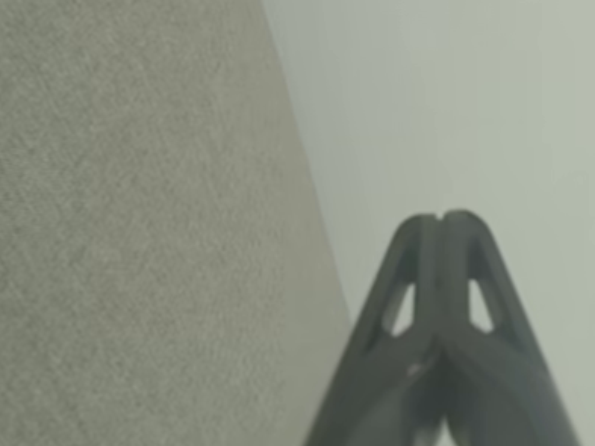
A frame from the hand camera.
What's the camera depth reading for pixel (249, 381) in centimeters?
33.4 cm
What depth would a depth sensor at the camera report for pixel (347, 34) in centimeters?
64.1 cm
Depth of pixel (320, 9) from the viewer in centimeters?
63.7 cm
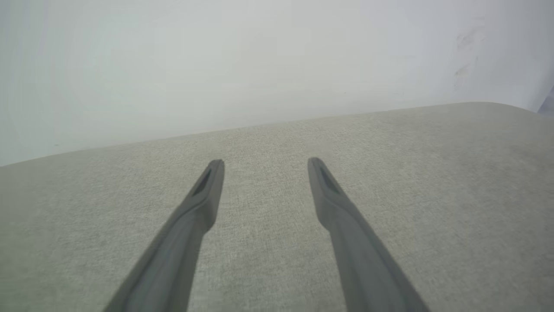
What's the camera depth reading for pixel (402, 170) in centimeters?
24.5 cm
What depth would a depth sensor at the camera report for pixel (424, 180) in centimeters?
23.1 cm
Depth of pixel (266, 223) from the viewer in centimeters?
19.2 cm
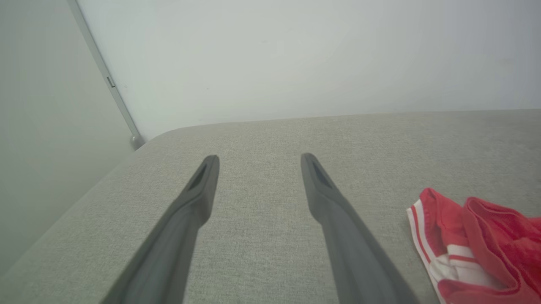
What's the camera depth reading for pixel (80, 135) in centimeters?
61.8 cm
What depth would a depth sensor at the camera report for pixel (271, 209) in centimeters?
25.2 cm
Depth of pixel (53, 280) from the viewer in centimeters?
21.2 cm
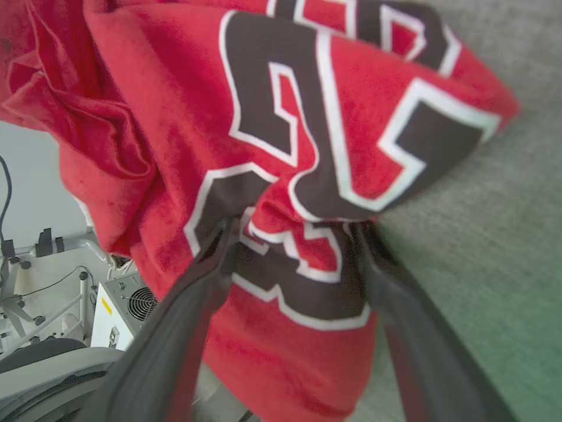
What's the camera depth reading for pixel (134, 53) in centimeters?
9.9 cm
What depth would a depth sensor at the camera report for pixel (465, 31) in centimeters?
6.1 cm
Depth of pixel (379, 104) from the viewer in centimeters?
6.0 cm
